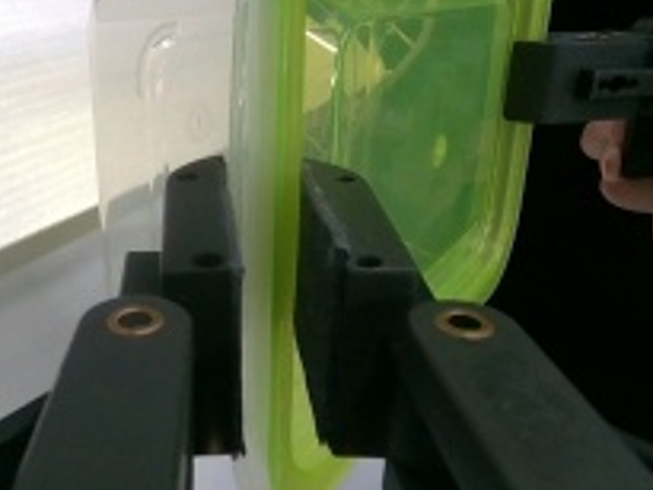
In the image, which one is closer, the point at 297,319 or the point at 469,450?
the point at 469,450

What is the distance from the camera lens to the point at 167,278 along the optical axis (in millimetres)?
80

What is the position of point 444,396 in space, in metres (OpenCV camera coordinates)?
(0.011, 0.014, 0.069)

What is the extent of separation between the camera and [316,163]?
0.382 feet

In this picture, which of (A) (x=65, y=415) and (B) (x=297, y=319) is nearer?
(A) (x=65, y=415)

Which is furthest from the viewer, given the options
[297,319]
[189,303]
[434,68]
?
[434,68]

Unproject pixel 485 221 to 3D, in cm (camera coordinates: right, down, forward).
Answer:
(5.2, -0.8, 24.1)

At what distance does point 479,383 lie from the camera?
0.069 m

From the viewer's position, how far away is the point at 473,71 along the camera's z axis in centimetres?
22.2

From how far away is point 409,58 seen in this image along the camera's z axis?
20.4 cm

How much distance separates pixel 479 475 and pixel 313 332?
0.037 m

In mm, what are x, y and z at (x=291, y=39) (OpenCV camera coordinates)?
(-5, -30, 101)

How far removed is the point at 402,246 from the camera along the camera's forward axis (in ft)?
0.294

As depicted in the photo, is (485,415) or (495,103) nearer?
(485,415)

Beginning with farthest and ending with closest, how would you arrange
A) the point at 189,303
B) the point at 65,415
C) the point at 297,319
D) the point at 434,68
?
the point at 434,68 → the point at 297,319 → the point at 189,303 → the point at 65,415

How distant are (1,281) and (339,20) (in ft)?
0.908

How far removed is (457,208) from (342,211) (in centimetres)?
13.9

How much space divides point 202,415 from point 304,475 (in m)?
0.055

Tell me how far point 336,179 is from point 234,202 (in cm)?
1.6

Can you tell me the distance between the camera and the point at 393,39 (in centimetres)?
19.8

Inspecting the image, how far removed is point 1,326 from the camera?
0.353 metres

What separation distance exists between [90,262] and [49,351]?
73 mm

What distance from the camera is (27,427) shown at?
69 millimetres
